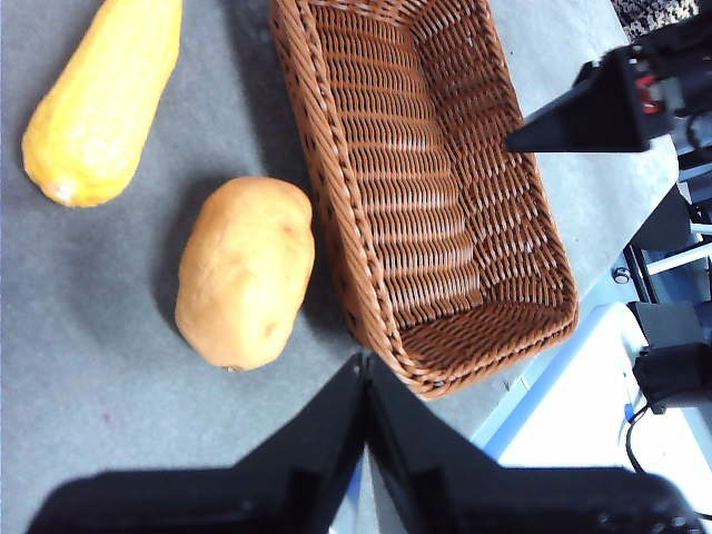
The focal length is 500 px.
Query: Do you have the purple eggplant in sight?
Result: no
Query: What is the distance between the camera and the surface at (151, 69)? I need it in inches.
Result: 9.0
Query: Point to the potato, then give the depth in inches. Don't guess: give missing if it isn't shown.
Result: (246, 273), 8.5 inches
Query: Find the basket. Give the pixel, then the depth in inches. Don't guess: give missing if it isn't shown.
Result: (439, 368), 10.3 inches
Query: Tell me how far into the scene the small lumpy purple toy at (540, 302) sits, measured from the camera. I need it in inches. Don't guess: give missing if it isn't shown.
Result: missing
